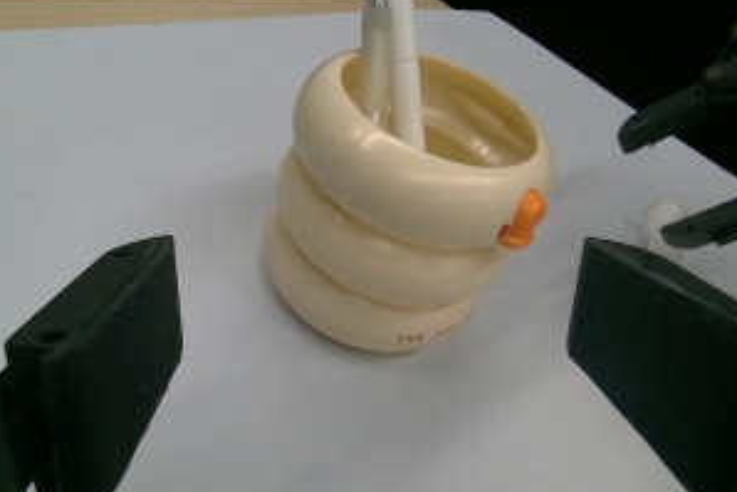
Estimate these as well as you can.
In a left-right mirrored copy of the photo, which side of the white pen at pixel x=404, y=82 is the small orange nub at pixel x=518, y=233 on, right or left? Answer: left
Cutting away the image from the bottom up, is the white pen at pixel x=404, y=82 gone before the cup at pixel x=401, y=221? Answer: no
If you scatter-plot the objects' pixel coordinates on matplotlib's default y-up axes without inverting them, which of the white pen at pixel x=404, y=82 or the cup at pixel x=401, y=221 is plotted lower? Answer: the white pen
Project the centers of the white pen at pixel x=404, y=82 and the small orange nub at pixel x=518, y=233 onto the image's horizontal axis. Which end of the resulting interval, right or left, comes from the small orange nub at pixel x=518, y=233? Answer: right
